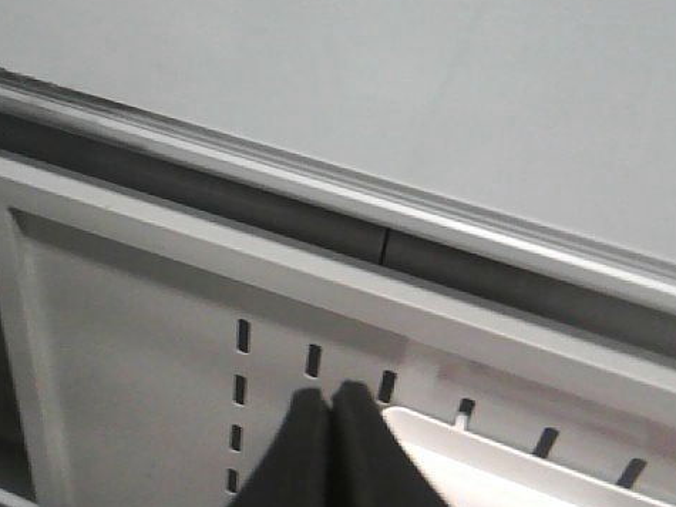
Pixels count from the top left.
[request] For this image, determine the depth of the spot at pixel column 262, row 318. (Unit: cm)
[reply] 35.9cm
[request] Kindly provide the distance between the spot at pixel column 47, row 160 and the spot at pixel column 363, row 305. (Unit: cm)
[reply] 17.6cm
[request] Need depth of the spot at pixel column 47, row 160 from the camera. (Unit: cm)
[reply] 35.1cm
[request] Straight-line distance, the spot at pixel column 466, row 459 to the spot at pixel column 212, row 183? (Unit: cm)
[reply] 18.5cm
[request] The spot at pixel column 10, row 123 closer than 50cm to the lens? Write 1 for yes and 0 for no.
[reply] 1
